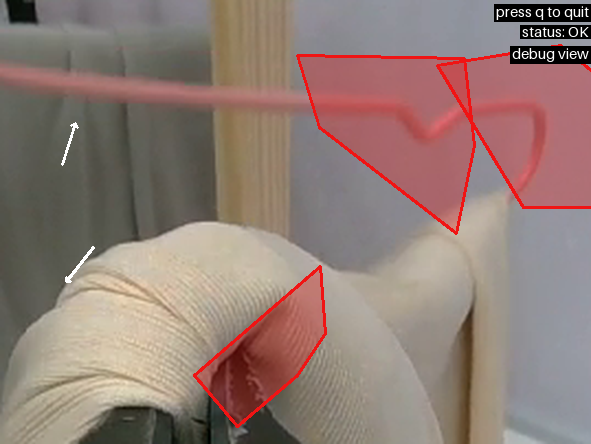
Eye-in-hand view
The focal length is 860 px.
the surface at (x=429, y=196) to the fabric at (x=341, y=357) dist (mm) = 557
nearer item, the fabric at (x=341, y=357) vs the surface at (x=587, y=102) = fabric at (x=341, y=357)
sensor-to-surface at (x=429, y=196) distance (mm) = 695
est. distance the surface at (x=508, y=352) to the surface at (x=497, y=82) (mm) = 227
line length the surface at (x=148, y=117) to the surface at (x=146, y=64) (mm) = 32
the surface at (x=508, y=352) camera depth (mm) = 720
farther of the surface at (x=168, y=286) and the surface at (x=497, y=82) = surface at (x=497, y=82)
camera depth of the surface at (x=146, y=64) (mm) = 463
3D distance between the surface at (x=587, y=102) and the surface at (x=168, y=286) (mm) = 532
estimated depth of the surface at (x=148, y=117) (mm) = 481
